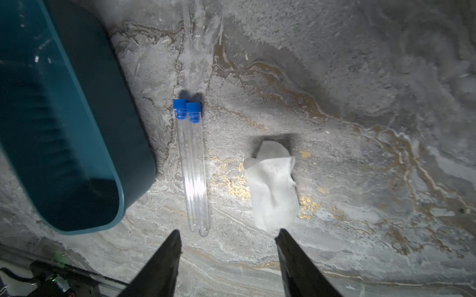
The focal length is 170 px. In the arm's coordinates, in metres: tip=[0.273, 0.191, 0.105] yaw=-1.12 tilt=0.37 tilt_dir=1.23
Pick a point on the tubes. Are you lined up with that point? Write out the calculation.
Tubes: at (193, 167)
Where the gripper would land: (250, 187)
Error right in the picture ≈ -0.075 m
Error up in the picture ≈ 0.003 m
Picture right, in the arm's axes = (cos(yaw), sin(yaw)) = (cos(-1.12), sin(-1.12)) = (0.436, -0.900)
Picture up, in the arm's axes = (-sin(yaw), cos(yaw)) = (0.900, 0.436)
Move = error right * picture right + error up * picture up = -0.075 * (0.436, -0.900) + 0.003 * (0.900, 0.436) = (-0.030, 0.069) m
New position = tip + move = (0.273, 0.191) + (-0.030, 0.069) = (0.243, 0.260) m
Length of the move = sqrt((-0.030)^2 + 0.069^2) = 0.075 m
Lined up (within 0.02 m)? 0.075 >= 0.02, so no
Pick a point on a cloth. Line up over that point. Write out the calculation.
Cloth: at (273, 190)
Where the gripper would land: (250, 187)
Error right in the picture ≈ 0.021 m
Error up in the picture ≈ -0.001 m
Picture right, in the arm's axes = (cos(yaw), sin(yaw)) = (cos(-1.12), sin(-1.12)) = (0.436, -0.900)
Picture up, in the arm's axes = (-sin(yaw), cos(yaw)) = (0.900, 0.436)
Move = error right * picture right + error up * picture up = 0.021 * (0.436, -0.900) + (-0.001) * (0.900, 0.436) = (0.008, -0.019) m
New position = tip + move = (0.273, 0.191) + (0.008, -0.019) = (0.281, 0.172) m
Length of the move = sqrt(0.008^2 + (-0.019)^2) = 0.021 m
Lined up before the move (within 0.02 m)? 0.021 >= 0.02, so no
